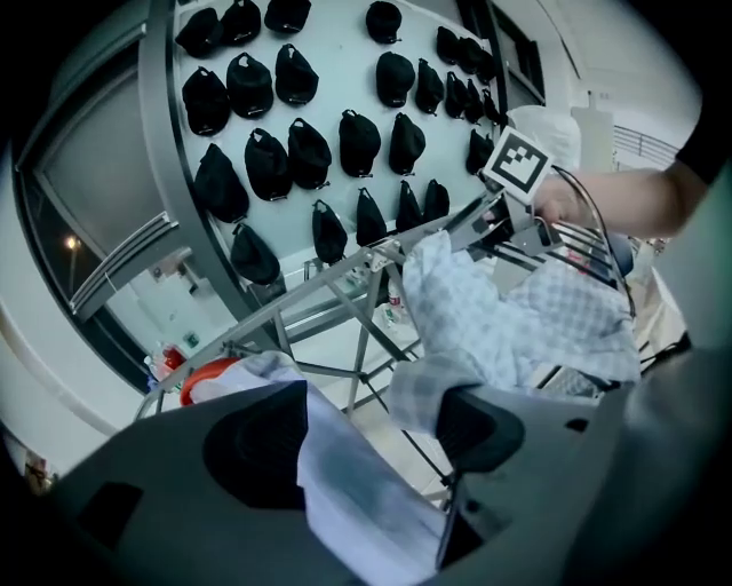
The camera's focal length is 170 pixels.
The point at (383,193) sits 0.72 metres from the camera.
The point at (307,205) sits 0.61 metres from the camera.
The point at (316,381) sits 0.76 metres from the camera.
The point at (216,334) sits 0.84 metres from the camera.
